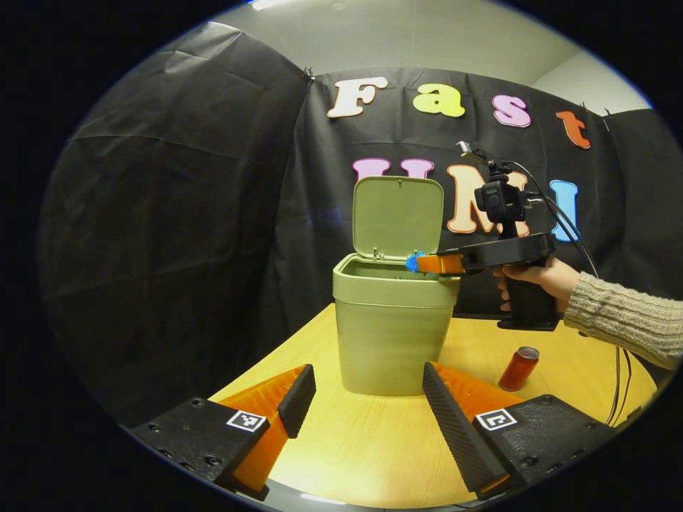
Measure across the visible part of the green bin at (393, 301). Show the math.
Physical size ≈ 18.4 cm
Opposite edges: (333, 286), (458, 286)
Apparent size = 458 - 333 = 125 px
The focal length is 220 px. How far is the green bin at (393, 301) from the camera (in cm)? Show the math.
Depth = focal length * physical size / apparent size = 220 * 18.4 / 125 = 32.4 cm
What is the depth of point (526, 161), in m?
0.666
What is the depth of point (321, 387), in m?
0.390
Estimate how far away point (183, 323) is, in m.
0.468
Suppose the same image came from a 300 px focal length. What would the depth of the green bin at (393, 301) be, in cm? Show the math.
Depth = focal length * physical size / apparent size = 300 * 18.4 / 125 = 44.2 cm
